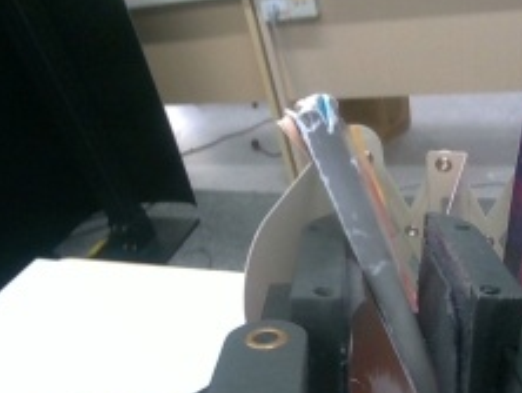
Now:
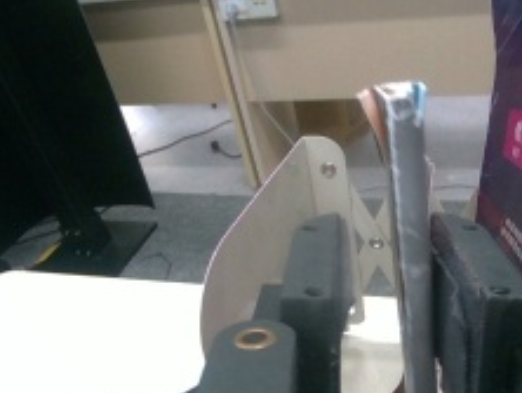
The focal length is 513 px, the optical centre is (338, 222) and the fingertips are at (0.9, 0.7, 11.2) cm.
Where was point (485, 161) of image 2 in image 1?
[521, 146]
